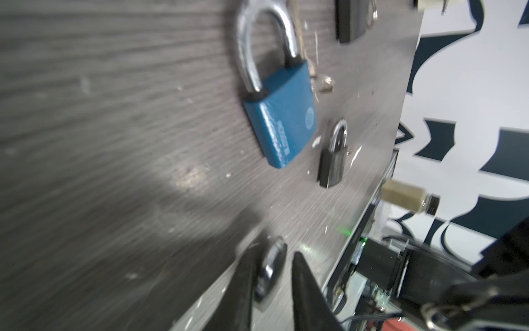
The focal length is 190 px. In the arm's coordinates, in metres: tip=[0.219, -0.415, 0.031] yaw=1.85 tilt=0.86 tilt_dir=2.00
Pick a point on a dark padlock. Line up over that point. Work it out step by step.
Dark padlock: pixel (333, 154)
Spot straight below the gripper: (246, 247)
Offset right in the picture ~ 0.083 m
Offset up in the picture ~ 0.032 m
Picture right, in the arm's axes = (cos(yaw), sin(yaw)) = (cos(1.85), sin(1.85)) = (-0.276, 0.961)
Picture up, in the arm's axes = (-sin(yaw), cos(yaw)) = (-0.961, -0.276)
Move = offset right * picture right + offset up * picture up = 0.083 * (-0.276, 0.961) + 0.032 * (-0.961, -0.276) = (-0.054, 0.071) m
Target = tip + move = (0.219, -0.415) + (-0.054, 0.071) = (0.165, -0.344) m
Distance to move = sqrt((-0.054)**2 + 0.071**2) = 0.089 m
Lined up before moving (within 0.02 m)? 0.089 >= 0.02, so no
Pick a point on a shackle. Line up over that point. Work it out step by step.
Shackle: pixel (250, 72)
Spot straight below the gripper: (246, 247)
Offset right in the picture ~ -0.002 m
Offset up in the picture ~ 0.084 m
Picture right, in the arm's axes = (cos(yaw), sin(yaw)) = (cos(1.85), sin(1.85)) = (-0.276, 0.961)
Picture up, in the arm's axes = (-sin(yaw), cos(yaw)) = (-0.961, -0.276)
Move = offset right * picture right + offset up * picture up = -0.002 * (-0.276, 0.961) + 0.084 * (-0.961, -0.276) = (-0.080, -0.025) m
Target = tip + move = (0.219, -0.415) + (-0.080, -0.025) = (0.139, -0.440) m
Distance to move = sqrt((-0.080)**2 + (-0.025)**2) = 0.084 m
Lined up before moving (within 0.02 m)? 0.084 >= 0.02, so no
